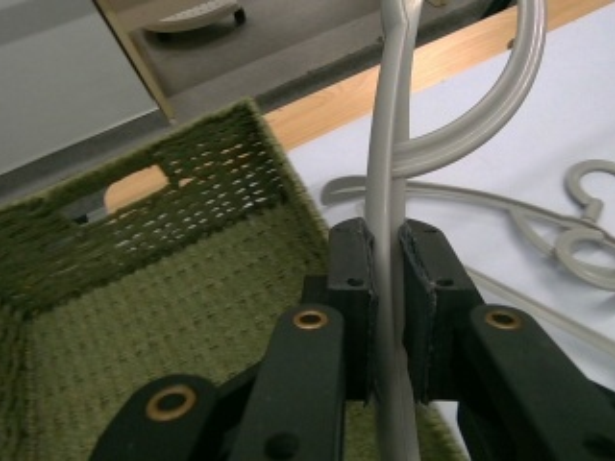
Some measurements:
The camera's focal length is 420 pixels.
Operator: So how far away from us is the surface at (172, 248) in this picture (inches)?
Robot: 15 inches, roughly.
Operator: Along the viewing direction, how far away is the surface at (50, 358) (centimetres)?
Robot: Its depth is about 35 centimetres.
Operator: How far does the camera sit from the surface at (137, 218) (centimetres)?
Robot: Estimated at 36 centimetres.
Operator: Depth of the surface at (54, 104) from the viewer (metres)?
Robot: Around 1.27 metres.
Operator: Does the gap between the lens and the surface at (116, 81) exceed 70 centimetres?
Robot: yes
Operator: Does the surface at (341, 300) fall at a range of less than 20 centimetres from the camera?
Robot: yes
